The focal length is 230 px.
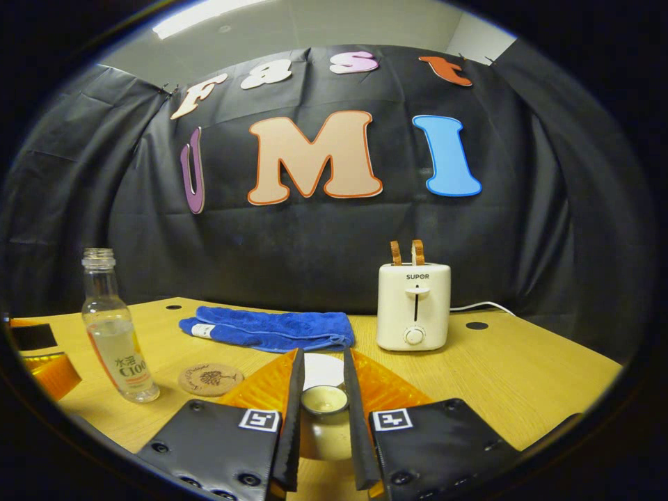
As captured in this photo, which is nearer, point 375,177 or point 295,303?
point 375,177

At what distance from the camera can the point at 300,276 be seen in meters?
0.627

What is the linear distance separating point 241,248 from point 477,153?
79.2cm

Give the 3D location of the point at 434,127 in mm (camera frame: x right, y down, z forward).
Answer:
(307, -423, 527)

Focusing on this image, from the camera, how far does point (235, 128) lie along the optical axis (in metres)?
0.624

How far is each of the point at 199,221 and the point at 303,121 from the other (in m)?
0.515

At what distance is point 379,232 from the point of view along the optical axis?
57.1 cm

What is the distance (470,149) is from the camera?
19.78 inches

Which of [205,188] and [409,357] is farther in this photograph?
[205,188]

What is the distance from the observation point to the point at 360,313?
0.613m

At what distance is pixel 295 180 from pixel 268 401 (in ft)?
1.976

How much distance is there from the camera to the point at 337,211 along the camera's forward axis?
585mm

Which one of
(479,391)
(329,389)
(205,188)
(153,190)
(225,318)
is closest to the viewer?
(329,389)

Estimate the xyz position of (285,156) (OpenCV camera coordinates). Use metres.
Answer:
(-0.139, -0.312, 0.587)

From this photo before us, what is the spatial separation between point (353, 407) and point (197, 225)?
0.784 m

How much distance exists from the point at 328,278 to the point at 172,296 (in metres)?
0.665

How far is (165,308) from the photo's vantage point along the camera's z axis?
564 mm

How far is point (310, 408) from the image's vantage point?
8.1 centimetres

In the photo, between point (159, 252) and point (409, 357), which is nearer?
point (409, 357)

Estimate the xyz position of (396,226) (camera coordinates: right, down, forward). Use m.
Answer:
(0.163, -0.072, 0.561)

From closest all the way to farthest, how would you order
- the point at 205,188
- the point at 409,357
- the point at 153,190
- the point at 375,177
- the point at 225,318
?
1. the point at 409,357
2. the point at 225,318
3. the point at 375,177
4. the point at 205,188
5. the point at 153,190

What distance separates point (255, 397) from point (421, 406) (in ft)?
0.230

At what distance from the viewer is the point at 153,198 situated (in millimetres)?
722
